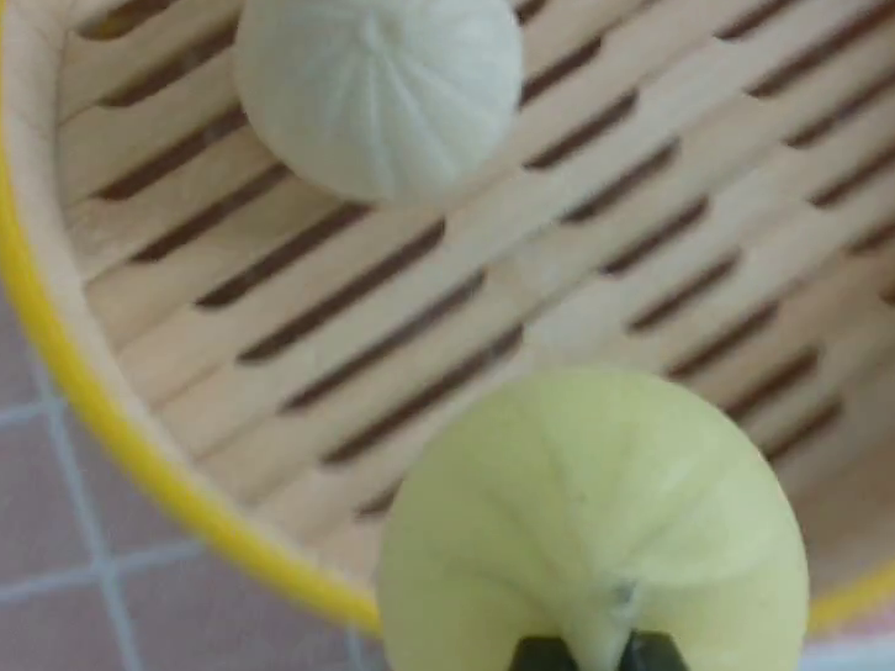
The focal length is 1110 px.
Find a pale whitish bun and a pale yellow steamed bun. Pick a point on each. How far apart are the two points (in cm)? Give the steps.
Pale whitish bun: at (379, 80), depth ≈ 20.6 cm
Pale yellow steamed bun: at (591, 511), depth ≈ 12.3 cm
Difference across the image ≈ 8.2 cm
Depth difference = 20.6 - 12.3 = 8.3 cm
Total distance = √(difference across the image² + depth difference²) = √(8.2² + 8.3²) = 11.7 cm
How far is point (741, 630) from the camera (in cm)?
12.6
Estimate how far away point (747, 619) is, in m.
0.126
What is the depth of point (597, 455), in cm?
12.6
